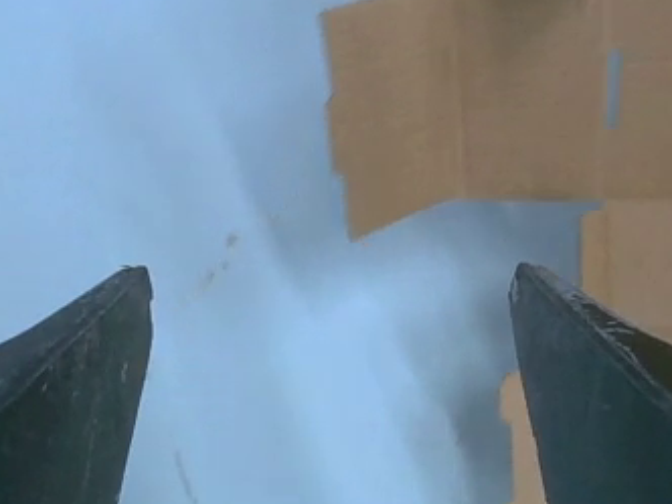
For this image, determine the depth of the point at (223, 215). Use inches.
About 16.1in.
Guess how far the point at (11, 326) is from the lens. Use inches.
16.5in.
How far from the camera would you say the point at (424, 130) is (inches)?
Around 10.9in.
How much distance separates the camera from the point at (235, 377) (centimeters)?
The camera is 37.5cm from the point at (235, 377).
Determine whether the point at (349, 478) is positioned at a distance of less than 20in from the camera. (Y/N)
Y
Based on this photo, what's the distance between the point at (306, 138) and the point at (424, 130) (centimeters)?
~14.4cm
